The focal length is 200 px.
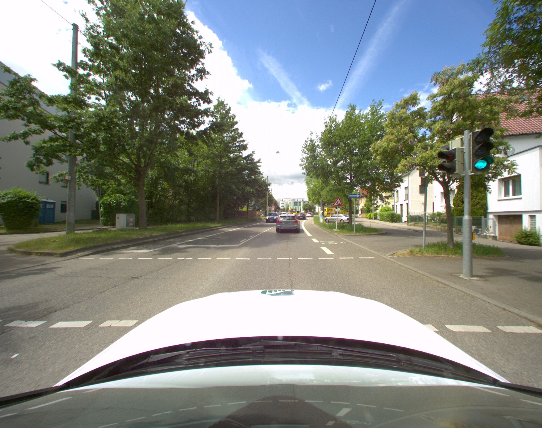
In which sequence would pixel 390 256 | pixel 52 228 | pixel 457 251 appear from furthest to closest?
pixel 52 228 → pixel 457 251 → pixel 390 256

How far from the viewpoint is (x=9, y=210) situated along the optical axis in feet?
43.5

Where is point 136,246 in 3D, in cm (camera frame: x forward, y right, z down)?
(996, -678, 162)

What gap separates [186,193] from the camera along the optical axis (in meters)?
24.3

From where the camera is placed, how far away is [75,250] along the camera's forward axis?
767 cm

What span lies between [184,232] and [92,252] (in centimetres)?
696

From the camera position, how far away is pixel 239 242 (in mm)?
10938

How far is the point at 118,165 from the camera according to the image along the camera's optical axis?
11.4 meters

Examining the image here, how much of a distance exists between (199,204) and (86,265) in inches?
869

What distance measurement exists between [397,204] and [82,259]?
4562 centimetres

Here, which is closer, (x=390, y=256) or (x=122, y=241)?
(x=390, y=256)

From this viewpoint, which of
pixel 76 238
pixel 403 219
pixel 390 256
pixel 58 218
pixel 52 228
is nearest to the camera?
pixel 390 256

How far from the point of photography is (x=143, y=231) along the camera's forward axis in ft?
41.4

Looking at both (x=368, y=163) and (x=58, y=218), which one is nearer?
(x=368, y=163)

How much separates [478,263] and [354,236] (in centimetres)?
702

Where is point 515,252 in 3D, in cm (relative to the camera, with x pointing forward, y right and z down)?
(749, 890, 146)

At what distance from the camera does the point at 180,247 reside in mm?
9321

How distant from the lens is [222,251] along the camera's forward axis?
322 inches

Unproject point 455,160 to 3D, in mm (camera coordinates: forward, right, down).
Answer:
(4766, 4251, -1214)

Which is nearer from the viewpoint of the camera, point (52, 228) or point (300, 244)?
point (300, 244)

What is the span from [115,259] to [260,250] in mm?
5189

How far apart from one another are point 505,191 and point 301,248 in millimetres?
17868

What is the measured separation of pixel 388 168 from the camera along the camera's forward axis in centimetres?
952
